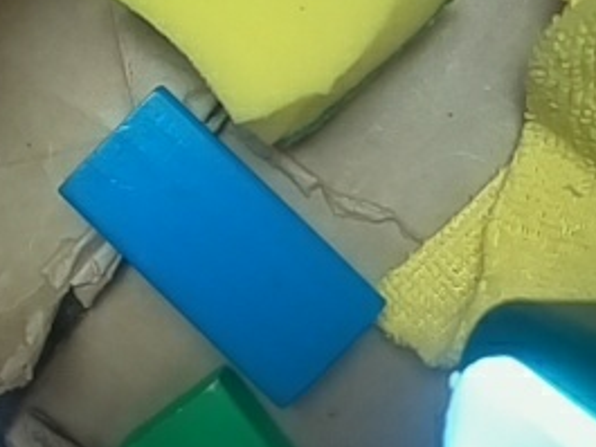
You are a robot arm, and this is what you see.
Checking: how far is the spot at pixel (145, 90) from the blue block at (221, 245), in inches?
1.6

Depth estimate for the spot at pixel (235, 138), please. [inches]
6.4

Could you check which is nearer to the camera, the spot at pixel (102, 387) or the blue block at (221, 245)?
blue block at (221, 245)

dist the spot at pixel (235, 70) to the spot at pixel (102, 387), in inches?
3.2

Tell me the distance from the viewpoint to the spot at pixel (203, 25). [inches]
5.0

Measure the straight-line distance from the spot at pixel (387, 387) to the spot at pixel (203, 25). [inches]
3.3

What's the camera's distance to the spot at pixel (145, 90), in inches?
6.3

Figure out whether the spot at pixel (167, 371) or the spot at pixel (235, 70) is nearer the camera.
spot at pixel (235, 70)

